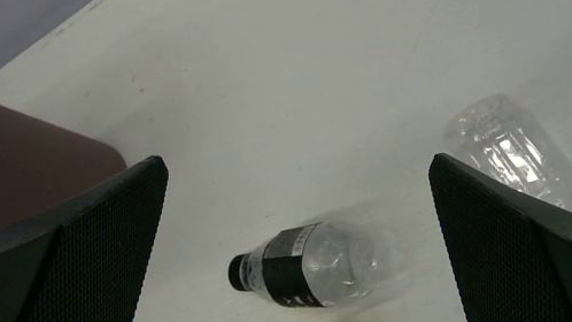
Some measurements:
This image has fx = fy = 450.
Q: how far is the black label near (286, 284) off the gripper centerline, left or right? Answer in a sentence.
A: The sideways correction needed to align the end effector with the black label near (286, 284) is 1.0cm to the left.
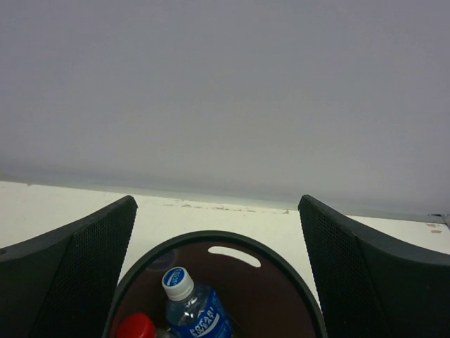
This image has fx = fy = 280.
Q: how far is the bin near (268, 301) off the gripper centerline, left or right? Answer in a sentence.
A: The sideways correction needed to align the end effector with the bin near (268, 301) is 5.2cm to the right.
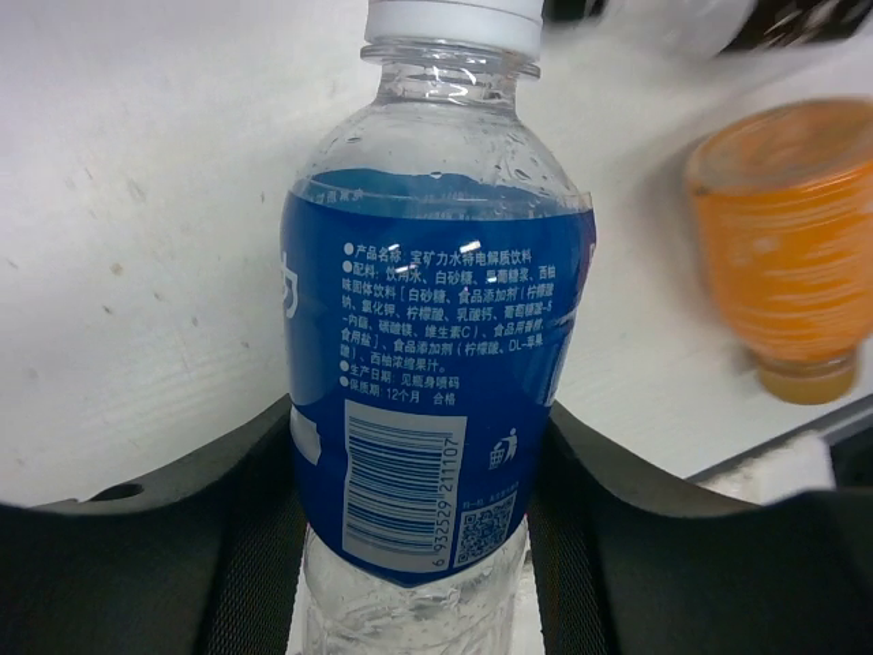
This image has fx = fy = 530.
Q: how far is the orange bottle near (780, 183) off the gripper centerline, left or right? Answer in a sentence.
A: The sideways correction needed to align the end effector with the orange bottle near (780, 183) is 12.2cm to the right.
